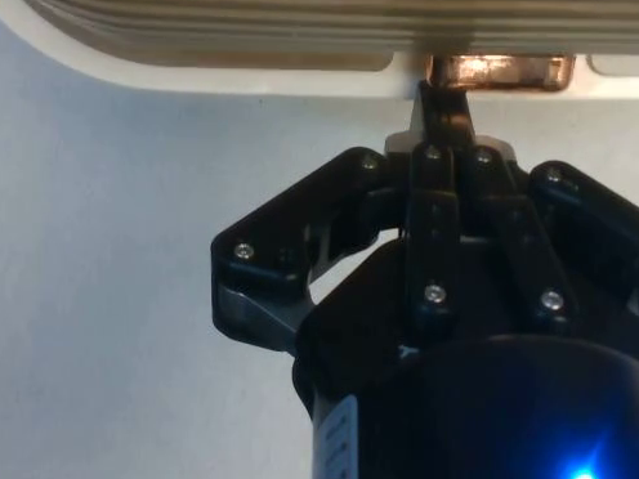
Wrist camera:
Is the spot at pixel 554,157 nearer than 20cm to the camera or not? nope
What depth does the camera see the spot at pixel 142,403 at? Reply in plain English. The spot at pixel 142,403 sits about 47cm away.
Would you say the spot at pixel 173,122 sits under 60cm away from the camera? yep
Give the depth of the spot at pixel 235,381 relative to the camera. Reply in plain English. Roughly 46cm from the viewpoint.
